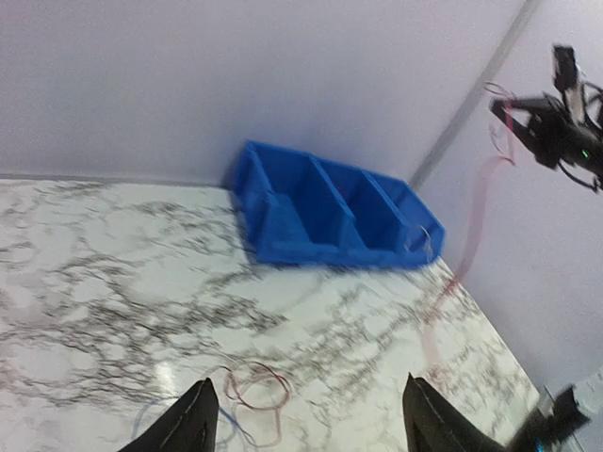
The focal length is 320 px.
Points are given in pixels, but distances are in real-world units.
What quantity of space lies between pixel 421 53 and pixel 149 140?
0.620m

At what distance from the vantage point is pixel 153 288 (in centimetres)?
40.5

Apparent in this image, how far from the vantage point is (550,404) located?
1.849 feet

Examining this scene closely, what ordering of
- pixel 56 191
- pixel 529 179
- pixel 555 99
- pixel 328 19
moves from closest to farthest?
pixel 555 99, pixel 56 191, pixel 328 19, pixel 529 179

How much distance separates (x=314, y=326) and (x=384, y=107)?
530 millimetres

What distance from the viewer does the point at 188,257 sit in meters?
0.476

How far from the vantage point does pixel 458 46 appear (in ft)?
2.135

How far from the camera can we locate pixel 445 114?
2.683ft

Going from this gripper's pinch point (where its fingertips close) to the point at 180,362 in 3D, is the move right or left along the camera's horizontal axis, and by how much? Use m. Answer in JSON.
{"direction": "left", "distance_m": 0.157}

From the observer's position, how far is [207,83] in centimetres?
49.8

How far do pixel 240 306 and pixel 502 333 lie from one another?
0.704m

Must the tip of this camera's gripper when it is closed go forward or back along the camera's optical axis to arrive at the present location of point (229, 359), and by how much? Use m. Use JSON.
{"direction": "forward", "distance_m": 0.288}

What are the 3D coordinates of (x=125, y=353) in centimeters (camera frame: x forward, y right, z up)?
(32.0, -21.8, -14.5)

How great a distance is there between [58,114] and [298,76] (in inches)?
17.60

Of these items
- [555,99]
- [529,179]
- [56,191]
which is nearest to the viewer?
[555,99]

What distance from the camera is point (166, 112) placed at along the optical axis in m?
0.503

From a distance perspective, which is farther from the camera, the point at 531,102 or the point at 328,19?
the point at 328,19

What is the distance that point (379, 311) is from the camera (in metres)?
0.573

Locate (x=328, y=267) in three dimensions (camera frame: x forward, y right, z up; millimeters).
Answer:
(605, 40, -68)

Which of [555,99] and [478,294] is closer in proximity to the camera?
[555,99]

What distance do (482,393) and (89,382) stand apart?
0.658 m

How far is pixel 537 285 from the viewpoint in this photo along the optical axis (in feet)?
2.182

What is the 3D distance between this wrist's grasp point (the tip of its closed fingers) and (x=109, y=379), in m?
0.318

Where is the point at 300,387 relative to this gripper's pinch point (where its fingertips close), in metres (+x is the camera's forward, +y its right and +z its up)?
(0.299, -0.011, -0.154)

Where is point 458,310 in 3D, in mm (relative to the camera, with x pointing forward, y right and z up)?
(692, 363, -187)

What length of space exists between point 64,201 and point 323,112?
539mm

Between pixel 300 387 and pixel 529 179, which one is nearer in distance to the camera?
pixel 300 387
